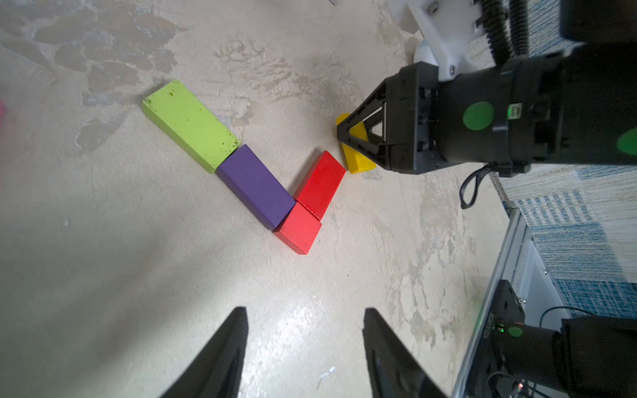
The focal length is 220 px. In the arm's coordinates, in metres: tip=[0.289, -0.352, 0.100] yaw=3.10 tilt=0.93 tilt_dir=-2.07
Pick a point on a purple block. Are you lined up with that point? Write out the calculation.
Purple block: at (255, 186)
Going straight down, the gripper lands at: (251, 301)
Error right in the picture ≈ -0.007 m
Error up in the picture ≈ 0.077 m
Picture right, in the arm's axes = (cos(yaw), sin(yaw)) = (cos(3.10), sin(3.10)) = (-0.999, 0.042)
Picture up, in the arm's axes = (-sin(yaw), cos(yaw)) = (-0.042, -0.999)
Move = error right × picture right + error up × picture up = -0.007 × (-0.999, 0.042) + 0.077 × (-0.042, -0.999) = (0.004, -0.077) m
Target = tip + move = (0.289, -0.352) + (0.004, -0.077) = (0.293, -0.429) m
Distance to move = √(0.004² + (-0.077)²) = 0.077 m
Lined up (within 0.02 m)? 0.077 ≥ 0.02, so no
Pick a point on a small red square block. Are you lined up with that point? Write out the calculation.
Small red square block: at (298, 229)
Going straight down, the gripper lands at: (251, 301)
Error right in the picture ≈ 0.031 m
Error up in the picture ≈ 0.049 m
Picture right, in the arm's axes = (cos(yaw), sin(yaw)) = (cos(3.10), sin(3.10)) = (-0.999, 0.042)
Picture up, in the arm's axes = (-sin(yaw), cos(yaw)) = (-0.042, -0.999)
Move = error right × picture right + error up × picture up = 0.031 × (-0.999, 0.042) + 0.049 × (-0.042, -0.999) = (-0.033, -0.048) m
Target = tip + move = (0.289, -0.352) + (-0.033, -0.048) = (0.256, -0.400) m
Distance to move = √((-0.033)² + (-0.048)²) = 0.058 m
Lined up (within 0.02 m)? 0.058 ≥ 0.02, so no
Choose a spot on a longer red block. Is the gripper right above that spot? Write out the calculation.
Longer red block: at (320, 184)
Going straight down, the gripper lands at: (251, 301)
Error right in the picture ≈ 0.054 m
Error up in the picture ≈ 0.091 m
Picture right, in the arm's axes = (cos(yaw), sin(yaw)) = (cos(3.10), sin(3.10)) = (-0.999, 0.042)
Picture up, in the arm's axes = (-sin(yaw), cos(yaw)) = (-0.042, -0.999)
Move = error right × picture right + error up × picture up = 0.054 × (-0.999, 0.042) + 0.091 × (-0.042, -0.999) = (-0.058, -0.089) m
Target = tip + move = (0.289, -0.352) + (-0.058, -0.089) = (0.231, -0.441) m
Distance to move = √((-0.058)² + (-0.089)²) = 0.106 m
Lined up (within 0.02 m)? 0.106 ≥ 0.02, so no
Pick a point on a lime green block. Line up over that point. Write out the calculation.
Lime green block: at (189, 123)
Going straight down, the gripper lands at: (251, 301)
Error right in the picture ≈ -0.059 m
Error up in the picture ≈ 0.112 m
Picture right, in the arm's axes = (cos(yaw), sin(yaw)) = (cos(3.10), sin(3.10)) = (-0.999, 0.042)
Picture up, in the arm's axes = (-sin(yaw), cos(yaw)) = (-0.042, -0.999)
Move = error right × picture right + error up × picture up = -0.059 × (-0.999, 0.042) + 0.112 × (-0.042, -0.999) = (0.054, -0.114) m
Target = tip + move = (0.289, -0.352) + (0.054, -0.114) = (0.343, -0.466) m
Distance to move = √(0.054² + (-0.114)²) = 0.126 m
Lined up to begin with (within 0.02 m)? 0.126 ≥ 0.02, so no
